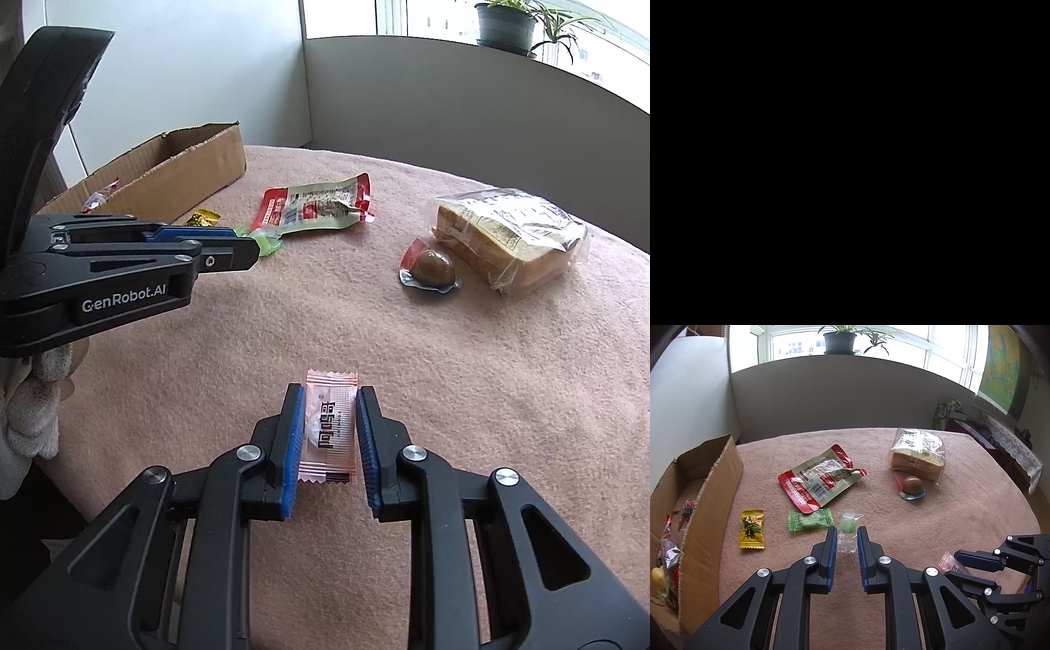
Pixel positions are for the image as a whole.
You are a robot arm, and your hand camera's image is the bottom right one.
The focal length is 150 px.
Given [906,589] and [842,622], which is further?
[842,622]

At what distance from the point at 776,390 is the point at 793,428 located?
21.2cm

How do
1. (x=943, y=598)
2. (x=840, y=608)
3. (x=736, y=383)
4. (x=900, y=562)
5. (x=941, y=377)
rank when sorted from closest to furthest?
1. (x=943, y=598)
2. (x=900, y=562)
3. (x=840, y=608)
4. (x=736, y=383)
5. (x=941, y=377)

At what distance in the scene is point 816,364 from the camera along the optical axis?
473 mm

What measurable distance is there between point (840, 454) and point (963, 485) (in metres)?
0.214

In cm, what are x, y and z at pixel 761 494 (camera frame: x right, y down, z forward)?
(-11.0, 0.5, 17.7)

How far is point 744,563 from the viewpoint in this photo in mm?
114

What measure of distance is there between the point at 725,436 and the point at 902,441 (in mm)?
271

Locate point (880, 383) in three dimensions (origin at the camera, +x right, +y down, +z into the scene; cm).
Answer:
(15.7, -51.4, 59.3)

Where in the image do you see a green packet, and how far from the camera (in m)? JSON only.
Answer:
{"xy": [810, 522], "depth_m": 0.152}

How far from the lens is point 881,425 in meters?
0.770

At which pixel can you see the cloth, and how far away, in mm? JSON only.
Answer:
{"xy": [962, 515], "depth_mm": 166}

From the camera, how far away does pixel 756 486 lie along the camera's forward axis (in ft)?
0.609

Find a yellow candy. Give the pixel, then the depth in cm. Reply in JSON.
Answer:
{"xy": [751, 529], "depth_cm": 13.5}

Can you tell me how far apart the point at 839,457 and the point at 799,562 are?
167 millimetres

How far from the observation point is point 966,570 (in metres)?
0.112

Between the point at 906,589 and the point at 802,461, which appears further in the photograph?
the point at 802,461

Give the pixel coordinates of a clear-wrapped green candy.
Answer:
(847, 525)

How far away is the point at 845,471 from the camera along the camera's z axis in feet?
0.637

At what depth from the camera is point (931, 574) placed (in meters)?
0.061

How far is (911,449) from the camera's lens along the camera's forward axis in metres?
0.196

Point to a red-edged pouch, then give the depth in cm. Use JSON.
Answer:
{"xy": [823, 481], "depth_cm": 18.2}

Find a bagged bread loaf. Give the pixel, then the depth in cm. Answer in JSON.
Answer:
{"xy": [919, 455], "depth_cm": 19.2}
